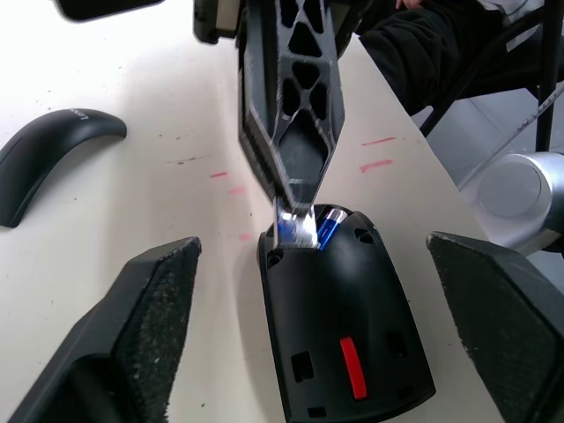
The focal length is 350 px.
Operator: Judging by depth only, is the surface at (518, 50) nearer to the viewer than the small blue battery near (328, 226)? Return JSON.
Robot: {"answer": false}
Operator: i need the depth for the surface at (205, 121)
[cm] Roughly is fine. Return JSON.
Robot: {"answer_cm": 26}
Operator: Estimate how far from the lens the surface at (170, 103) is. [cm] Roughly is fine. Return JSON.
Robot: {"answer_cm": 28}
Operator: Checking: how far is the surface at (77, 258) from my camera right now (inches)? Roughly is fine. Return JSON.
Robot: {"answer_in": 8}
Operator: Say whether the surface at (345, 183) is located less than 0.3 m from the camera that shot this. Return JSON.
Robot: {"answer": true}
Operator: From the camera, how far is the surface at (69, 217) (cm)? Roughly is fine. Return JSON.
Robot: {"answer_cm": 22}
